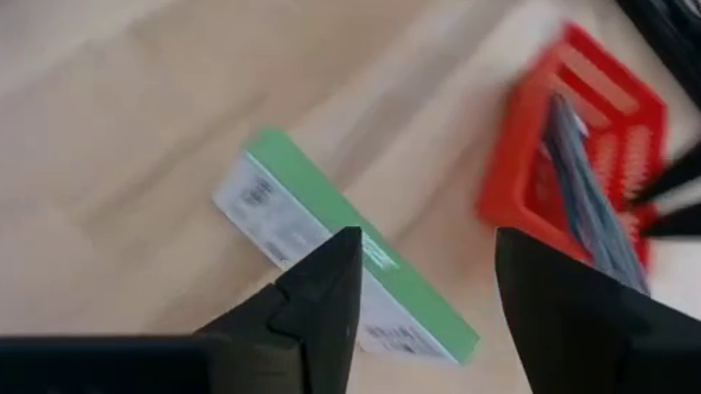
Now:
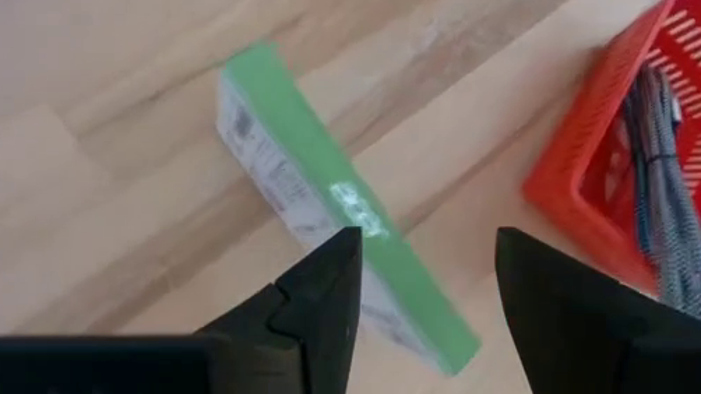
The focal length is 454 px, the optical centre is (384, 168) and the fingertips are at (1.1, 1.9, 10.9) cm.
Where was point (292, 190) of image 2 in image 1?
[303, 240]
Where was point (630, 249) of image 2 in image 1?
[569, 243]
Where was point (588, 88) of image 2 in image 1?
[511, 117]
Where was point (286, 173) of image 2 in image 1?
[300, 227]
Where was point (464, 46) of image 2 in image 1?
[406, 97]
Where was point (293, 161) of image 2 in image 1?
[316, 218]
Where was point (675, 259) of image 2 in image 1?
[603, 245]
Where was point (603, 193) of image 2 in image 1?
[539, 200]
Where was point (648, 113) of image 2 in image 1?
[561, 131]
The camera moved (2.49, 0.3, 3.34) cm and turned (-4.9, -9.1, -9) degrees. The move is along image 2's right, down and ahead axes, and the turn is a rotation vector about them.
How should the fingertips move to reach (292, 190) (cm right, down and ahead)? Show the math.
Match in image 1: (303, 240)
Lens distortion: small
Without the rotation = (303, 240) rotated by (4.9, 9.1, 9) degrees = (369, 192)
Parallax in x = 369 - 292 = 77 px
Pixels from centre = 369 - 384 = -15 px
Depth = (focal length * move right - pixels from centre * move ahead) / parallax = (454 * 2.49 - (-15) * 3.34) / 77 = (1130.46 - (-50.1)) / 77 = 1180.56 / 77 = 15.3 cm
Right of the camera = (x - centre x) * depth / focal length = (292 - 384) * 15.3 / 454 = -3.1 cm
Down from the camera = (y - centre y) * depth / focal length = (190 - 168) * 15.3 / 454 = 0.7 cm
Offset = (right, down, depth) - fingertips = (-3.1, 0.7, 15.3) - (1.1, 1.9, 10.9) = (-4.2, -1.2, 4.4) cm
Would closing now pinch that exact spot? no
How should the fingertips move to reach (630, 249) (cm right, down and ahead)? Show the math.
Match in image 1: (569, 243)
Lens distortion: small, but the shift is too small to rely on once the turn is undone
Estimated depth: about 20.3 cm
Right of the camera = (x - centre x) * depth / focal length = (630 - 384) * 20.3 / 454 = 11.0 cm
Down from the camera = (y - centre y) * depth / focal length = (249 - 168) * 20.3 / 454 = 3.6 cm
Offset = (right, down, depth) - fingertips = (11.0, 3.6, 20.3) - (1.1, 1.9, 10.9) = (9.9, 1.7, 9.4) cm
Would closing now pinch that exact spot? no
